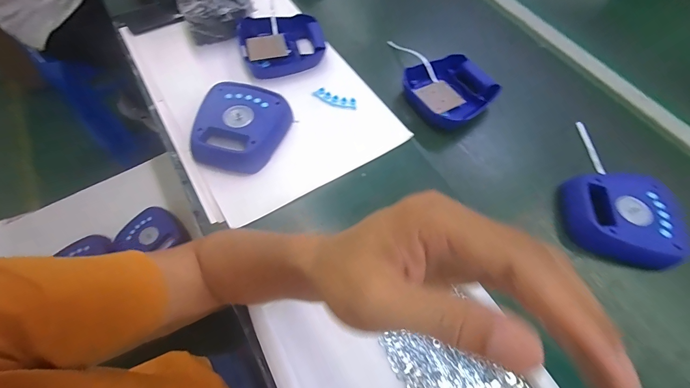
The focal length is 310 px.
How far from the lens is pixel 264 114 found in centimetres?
57.3

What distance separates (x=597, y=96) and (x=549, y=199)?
1.056ft

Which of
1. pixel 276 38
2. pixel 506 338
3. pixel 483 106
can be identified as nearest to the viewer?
pixel 506 338

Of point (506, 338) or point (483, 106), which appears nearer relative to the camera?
point (506, 338)

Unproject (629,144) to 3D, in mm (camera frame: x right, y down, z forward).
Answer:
(635, -111, 699)

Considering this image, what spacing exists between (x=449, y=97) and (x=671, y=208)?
417 mm

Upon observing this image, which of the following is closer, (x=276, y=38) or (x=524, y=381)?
(x=524, y=381)

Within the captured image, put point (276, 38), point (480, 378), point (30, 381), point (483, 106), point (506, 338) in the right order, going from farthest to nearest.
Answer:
1. point (276, 38)
2. point (483, 106)
3. point (480, 378)
4. point (30, 381)
5. point (506, 338)

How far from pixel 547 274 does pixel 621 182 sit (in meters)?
0.59

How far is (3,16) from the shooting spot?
2.688 feet

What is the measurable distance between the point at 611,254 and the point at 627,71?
0.78 metres

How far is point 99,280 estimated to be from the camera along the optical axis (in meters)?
0.27

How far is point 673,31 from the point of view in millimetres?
856

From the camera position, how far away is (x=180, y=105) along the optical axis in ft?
3.21

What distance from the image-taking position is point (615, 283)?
504mm

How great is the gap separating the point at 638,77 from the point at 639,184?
646mm

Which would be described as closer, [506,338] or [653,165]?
[506,338]

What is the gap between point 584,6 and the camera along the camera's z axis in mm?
932

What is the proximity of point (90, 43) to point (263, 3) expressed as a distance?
545 mm

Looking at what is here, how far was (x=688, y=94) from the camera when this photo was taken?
883 millimetres

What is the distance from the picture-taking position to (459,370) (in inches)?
16.06

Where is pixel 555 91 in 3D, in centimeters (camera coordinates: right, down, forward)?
(51.0, -24.8, 75.9)

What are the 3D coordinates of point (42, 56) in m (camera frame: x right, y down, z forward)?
(-0.890, -0.403, 0.922)
